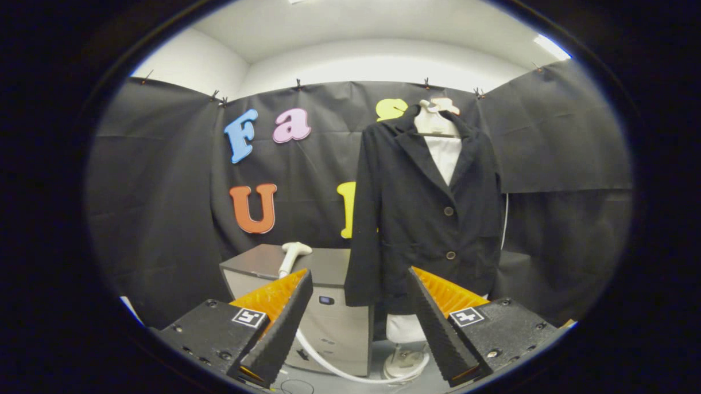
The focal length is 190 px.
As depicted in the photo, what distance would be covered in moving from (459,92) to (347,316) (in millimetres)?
1489

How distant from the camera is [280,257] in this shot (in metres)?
0.620

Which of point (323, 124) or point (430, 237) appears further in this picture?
point (323, 124)

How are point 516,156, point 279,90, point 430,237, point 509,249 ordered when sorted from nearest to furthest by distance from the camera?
1. point 430,237
2. point 516,156
3. point 509,249
4. point 279,90

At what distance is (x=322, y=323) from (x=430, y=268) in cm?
40.4

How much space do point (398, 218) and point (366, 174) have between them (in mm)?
153

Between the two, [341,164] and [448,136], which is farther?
[341,164]

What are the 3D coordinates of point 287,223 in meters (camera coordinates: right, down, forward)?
(-0.328, 0.159, 0.912)

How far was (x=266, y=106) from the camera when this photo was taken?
3.019 feet

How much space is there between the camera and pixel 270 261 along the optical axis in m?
0.565

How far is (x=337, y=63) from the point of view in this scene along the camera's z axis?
925 millimetres

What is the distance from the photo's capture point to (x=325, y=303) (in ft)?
1.478

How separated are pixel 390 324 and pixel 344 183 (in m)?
0.711

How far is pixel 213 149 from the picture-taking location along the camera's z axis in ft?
2.889

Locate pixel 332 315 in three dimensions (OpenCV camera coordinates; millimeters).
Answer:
(-64, 418, 453)

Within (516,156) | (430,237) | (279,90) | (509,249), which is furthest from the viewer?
(279,90)

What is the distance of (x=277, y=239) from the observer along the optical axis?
915 mm

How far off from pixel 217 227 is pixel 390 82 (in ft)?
4.774

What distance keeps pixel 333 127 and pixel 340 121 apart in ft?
0.181

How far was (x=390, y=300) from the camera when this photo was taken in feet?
1.325

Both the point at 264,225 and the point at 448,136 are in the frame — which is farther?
the point at 264,225

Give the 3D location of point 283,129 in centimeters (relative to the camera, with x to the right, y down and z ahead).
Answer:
(-36.9, -41.9, 90.5)

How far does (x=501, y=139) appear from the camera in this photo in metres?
0.723
